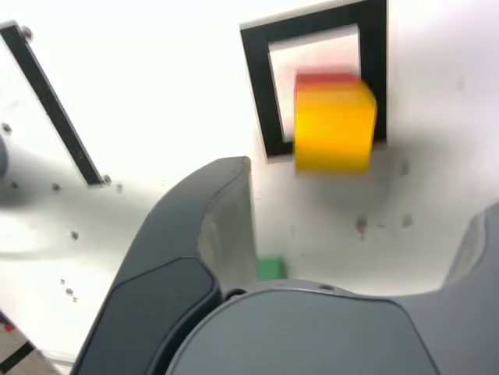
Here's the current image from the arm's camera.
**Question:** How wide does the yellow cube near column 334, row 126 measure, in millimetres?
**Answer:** Approximately 43 mm.

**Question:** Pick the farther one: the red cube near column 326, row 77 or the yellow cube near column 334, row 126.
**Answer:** The red cube is further.

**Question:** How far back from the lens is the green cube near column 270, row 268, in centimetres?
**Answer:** 31.8 cm or so.

